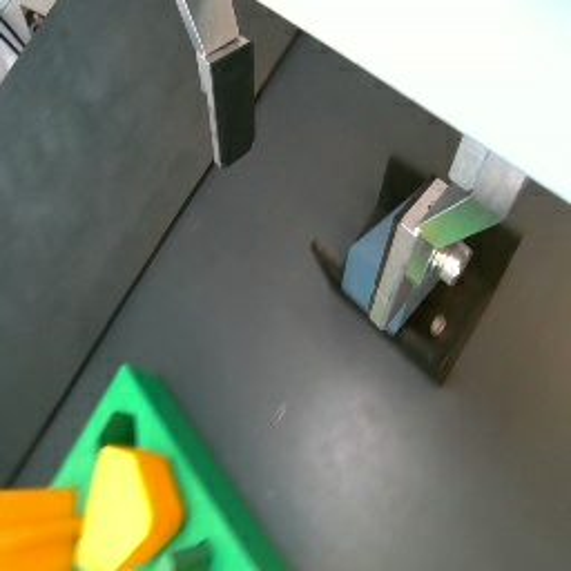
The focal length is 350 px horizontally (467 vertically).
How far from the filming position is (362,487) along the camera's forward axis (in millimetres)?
293

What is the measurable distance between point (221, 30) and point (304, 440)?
0.267m

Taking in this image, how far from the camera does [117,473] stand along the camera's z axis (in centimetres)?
26.6

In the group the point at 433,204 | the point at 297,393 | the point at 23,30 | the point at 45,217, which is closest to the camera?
the point at 433,204

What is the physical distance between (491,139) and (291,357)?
29.1cm

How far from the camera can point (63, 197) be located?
40.6cm

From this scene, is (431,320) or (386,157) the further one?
(386,157)

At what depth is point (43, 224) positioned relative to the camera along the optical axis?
40.3cm

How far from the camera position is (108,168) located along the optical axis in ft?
1.361

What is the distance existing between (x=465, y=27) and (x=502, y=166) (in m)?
0.031

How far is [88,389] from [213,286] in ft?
0.624

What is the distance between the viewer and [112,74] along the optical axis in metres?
0.401

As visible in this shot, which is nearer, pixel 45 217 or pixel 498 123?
pixel 498 123

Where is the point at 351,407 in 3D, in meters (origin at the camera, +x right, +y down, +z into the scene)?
(0.065, 0.080, 0.314)

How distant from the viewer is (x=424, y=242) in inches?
4.06

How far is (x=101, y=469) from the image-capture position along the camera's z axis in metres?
0.272

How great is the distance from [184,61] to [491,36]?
1.394ft

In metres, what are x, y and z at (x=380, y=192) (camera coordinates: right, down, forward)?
(0.104, -0.073, 0.358)

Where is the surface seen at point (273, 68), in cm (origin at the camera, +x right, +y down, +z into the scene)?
(-0.7, -21.4, 45.1)

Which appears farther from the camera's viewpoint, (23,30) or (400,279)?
(23,30)

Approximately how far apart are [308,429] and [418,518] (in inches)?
4.06

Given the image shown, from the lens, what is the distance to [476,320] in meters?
0.289

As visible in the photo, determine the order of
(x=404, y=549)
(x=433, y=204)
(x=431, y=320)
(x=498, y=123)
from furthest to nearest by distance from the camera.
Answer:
(x=431, y=320)
(x=404, y=549)
(x=433, y=204)
(x=498, y=123)
